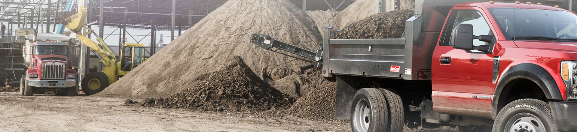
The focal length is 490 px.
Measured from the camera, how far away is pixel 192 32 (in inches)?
966

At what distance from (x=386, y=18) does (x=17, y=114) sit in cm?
1024

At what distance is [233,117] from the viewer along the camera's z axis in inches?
469

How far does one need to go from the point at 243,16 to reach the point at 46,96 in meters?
8.87

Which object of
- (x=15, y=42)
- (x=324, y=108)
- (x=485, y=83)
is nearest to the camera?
(x=485, y=83)

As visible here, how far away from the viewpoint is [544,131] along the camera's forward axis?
14.3 ft

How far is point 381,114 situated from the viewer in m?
6.61

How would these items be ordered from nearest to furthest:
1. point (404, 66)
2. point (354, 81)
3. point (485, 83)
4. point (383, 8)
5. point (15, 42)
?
point (485, 83) → point (404, 66) → point (354, 81) → point (383, 8) → point (15, 42)

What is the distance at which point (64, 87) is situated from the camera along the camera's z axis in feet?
65.9

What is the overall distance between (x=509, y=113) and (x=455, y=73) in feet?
2.92

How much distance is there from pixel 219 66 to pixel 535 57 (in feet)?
50.7

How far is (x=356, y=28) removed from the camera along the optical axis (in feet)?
48.7

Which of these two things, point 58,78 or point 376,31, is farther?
point 58,78

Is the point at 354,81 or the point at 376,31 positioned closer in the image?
the point at 354,81

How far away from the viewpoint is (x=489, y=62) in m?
4.96

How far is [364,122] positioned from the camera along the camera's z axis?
7.27 meters

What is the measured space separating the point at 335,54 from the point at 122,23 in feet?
117

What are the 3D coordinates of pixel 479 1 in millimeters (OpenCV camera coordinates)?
(2412, -809, 6054)

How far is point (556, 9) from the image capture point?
5652 millimetres

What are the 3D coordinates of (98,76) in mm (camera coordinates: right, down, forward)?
(-8376, 469, 21927)

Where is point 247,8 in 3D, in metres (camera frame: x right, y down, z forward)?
(-1.95, -2.77, 23.63)

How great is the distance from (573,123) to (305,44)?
56.3ft

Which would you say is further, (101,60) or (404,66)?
(101,60)
